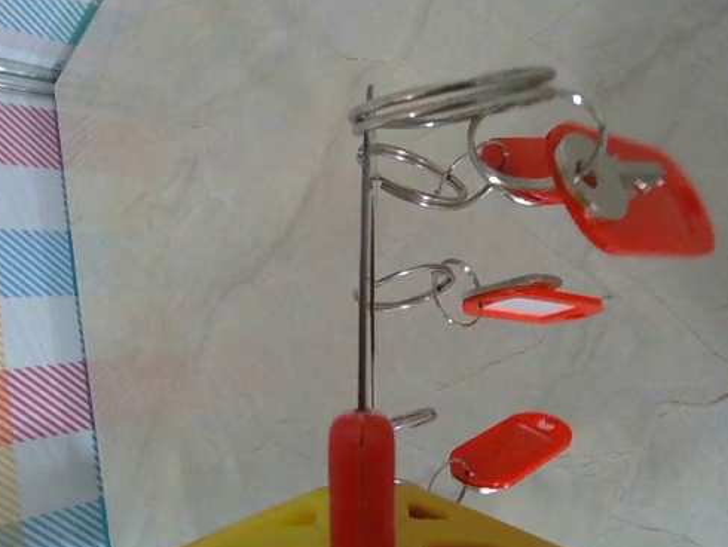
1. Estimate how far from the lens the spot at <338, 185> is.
~35.4cm
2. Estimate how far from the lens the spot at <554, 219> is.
~25.3cm
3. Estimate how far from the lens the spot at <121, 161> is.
~59.2cm
